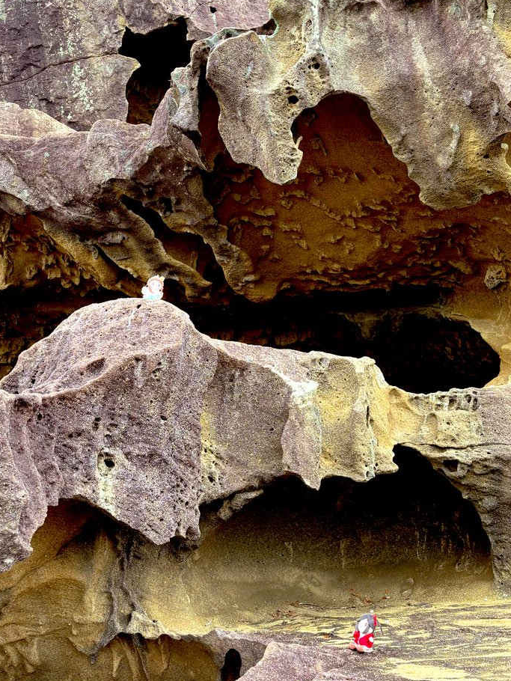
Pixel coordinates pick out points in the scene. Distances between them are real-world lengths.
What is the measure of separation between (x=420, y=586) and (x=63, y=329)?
9.30ft

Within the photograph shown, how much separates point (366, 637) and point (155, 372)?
4.89 ft

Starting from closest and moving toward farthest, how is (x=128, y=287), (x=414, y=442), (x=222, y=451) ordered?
(x=222, y=451) < (x=414, y=442) < (x=128, y=287)

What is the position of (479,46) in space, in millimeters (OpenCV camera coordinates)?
(1268, -1668, 5222)

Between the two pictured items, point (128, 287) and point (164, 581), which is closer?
point (164, 581)

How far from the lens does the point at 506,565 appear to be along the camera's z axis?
5.40 m

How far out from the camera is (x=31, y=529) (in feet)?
12.0

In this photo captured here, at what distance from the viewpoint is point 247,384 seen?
4659 millimetres

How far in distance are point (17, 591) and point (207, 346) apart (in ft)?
4.97

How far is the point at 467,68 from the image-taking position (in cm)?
528

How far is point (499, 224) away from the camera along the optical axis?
247 inches

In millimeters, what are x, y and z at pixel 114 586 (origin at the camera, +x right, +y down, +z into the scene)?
(-726, 1268, 4869)

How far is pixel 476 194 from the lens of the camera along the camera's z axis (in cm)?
566

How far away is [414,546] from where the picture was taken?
615 cm

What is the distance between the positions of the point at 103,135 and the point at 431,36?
88.3 inches

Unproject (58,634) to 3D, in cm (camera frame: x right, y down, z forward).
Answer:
(-103, 153, 494)

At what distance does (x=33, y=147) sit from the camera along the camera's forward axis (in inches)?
259

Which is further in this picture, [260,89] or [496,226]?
[496,226]

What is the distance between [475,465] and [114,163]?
9.85 ft

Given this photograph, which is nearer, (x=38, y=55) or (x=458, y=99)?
(x=458, y=99)

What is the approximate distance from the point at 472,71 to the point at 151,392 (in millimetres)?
2685

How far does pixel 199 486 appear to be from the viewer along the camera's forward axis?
14.4ft

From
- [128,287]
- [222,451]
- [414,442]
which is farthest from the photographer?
[128,287]
